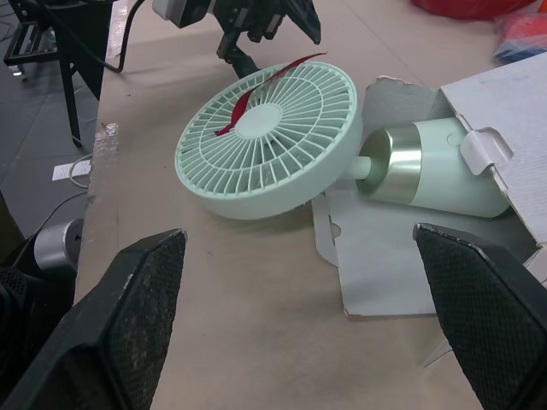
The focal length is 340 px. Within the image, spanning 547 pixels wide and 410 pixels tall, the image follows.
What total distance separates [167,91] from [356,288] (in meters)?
0.32

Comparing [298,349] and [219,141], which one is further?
[219,141]

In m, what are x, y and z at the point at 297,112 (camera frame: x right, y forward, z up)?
(0.016, 0.238, 0.066)

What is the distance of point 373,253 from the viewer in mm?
256

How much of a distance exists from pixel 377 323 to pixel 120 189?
0.25 meters

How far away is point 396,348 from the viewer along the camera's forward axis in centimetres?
21.2

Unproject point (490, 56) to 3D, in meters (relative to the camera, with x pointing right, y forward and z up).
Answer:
(0.279, 0.435, 0.195)

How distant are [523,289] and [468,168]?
19.3 cm

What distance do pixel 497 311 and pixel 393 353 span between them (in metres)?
0.16

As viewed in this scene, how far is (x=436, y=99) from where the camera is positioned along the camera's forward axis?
0.27 metres

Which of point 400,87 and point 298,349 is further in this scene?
point 400,87

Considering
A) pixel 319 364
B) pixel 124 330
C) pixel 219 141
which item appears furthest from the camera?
pixel 219 141

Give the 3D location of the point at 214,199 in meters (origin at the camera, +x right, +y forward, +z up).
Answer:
(-0.040, 0.218, 0.004)

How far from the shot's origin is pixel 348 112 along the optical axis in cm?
21.8

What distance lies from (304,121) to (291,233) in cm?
9.0

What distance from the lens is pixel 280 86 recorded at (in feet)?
0.87

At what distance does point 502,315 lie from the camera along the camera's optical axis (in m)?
0.06

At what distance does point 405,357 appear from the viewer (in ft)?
0.68

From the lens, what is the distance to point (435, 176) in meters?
0.24

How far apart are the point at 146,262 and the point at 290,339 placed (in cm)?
16.7

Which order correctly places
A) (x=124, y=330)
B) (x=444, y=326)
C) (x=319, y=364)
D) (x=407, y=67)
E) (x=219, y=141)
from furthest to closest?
(x=407, y=67), (x=219, y=141), (x=319, y=364), (x=444, y=326), (x=124, y=330)

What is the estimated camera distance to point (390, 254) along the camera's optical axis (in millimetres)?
254

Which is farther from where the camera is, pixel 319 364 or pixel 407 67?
pixel 407 67
